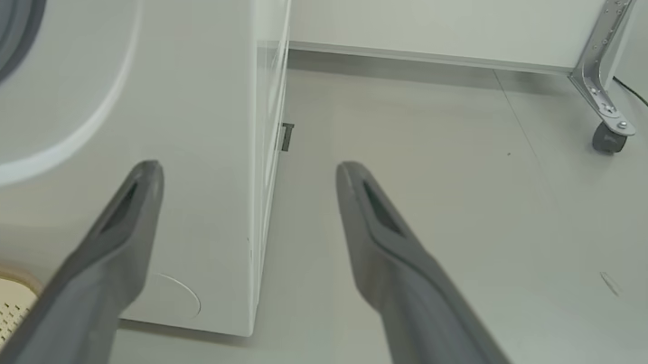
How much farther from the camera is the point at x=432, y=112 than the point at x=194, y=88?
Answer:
24.5 in.
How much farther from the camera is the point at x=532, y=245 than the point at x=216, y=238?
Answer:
11.9 in.
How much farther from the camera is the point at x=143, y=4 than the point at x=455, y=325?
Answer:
6.1 in.
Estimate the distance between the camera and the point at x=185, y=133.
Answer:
11.4 in.
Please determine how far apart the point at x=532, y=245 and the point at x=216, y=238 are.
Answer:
18.8 in.
